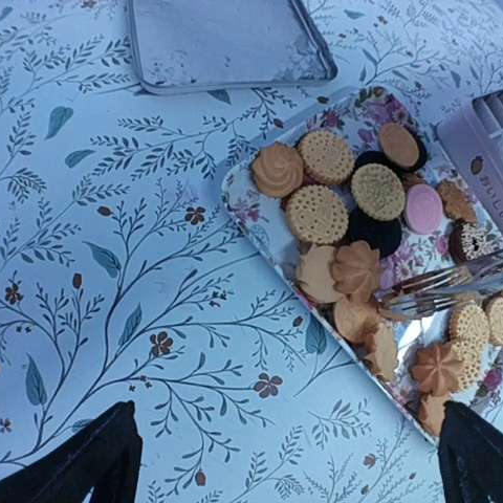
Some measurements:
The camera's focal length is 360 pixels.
Going sideways, which direction moves the gripper away from the golden cookie seen at column 315, row 210: right or left?
Answer:
left
If the robot picked up the golden cookie seen at column 315, row 210, which way would it have to carry it in the image to reach the floral tray seen at column 357, row 115, down or up?
Answer:
up
On screen, must the flower-shaped cookie seen at column 355, row 269 move down or up to reach the floral tray seen at column 357, row 115?
Answer:
up
State whether the flower-shaped cookie seen at column 355, row 269 appears to the left or right of the gripper in the photo.
Answer:
right
